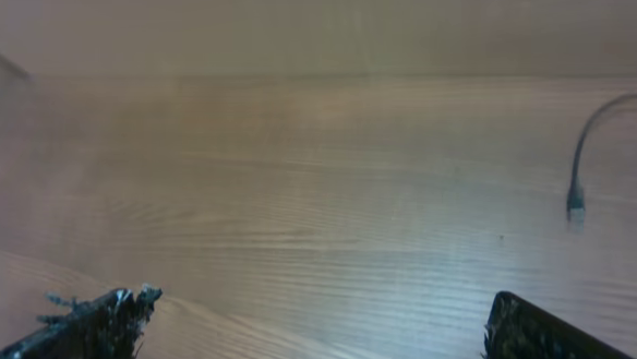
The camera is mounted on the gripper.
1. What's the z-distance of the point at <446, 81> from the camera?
49.5 cm.
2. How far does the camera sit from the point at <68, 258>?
55.6 cm.
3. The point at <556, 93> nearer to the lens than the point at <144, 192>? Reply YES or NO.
YES.
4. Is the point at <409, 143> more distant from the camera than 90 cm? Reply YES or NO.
NO.
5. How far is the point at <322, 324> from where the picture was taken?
40.2 cm.
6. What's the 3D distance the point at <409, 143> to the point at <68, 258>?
55.1 cm.
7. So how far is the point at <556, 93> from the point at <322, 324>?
40.4 cm.
